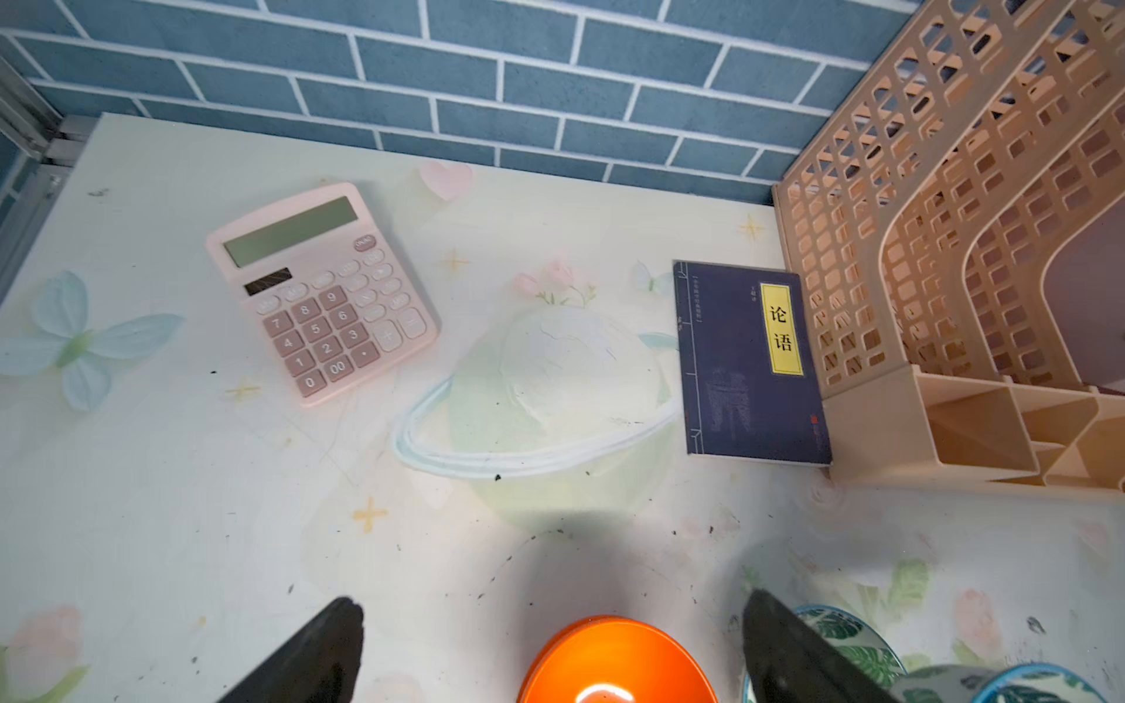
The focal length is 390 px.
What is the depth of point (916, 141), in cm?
30.0
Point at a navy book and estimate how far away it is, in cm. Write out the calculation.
Position in the image: (747, 372)
Edges: (744, 267), (759, 459)
Apparent size = sqrt((759 - 744)**2 + (459 - 267)**2) = 193 px
Actual size ~ 18.2 cm
Distance = focal length * actual size / apparent size = 390 * 18.2 / 193 = 36.8 cm
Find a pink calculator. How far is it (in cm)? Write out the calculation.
Position in the image: (326, 291)
Edges: (275, 202), (373, 375)
Apparent size = sqrt((373 - 275)**2 + (375 - 202)**2) = 199 px
Actual size ~ 14.9 cm
Distance = focal length * actual size / apparent size = 390 * 14.9 / 199 = 29.2 cm
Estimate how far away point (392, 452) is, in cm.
30.2
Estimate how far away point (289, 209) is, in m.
0.311
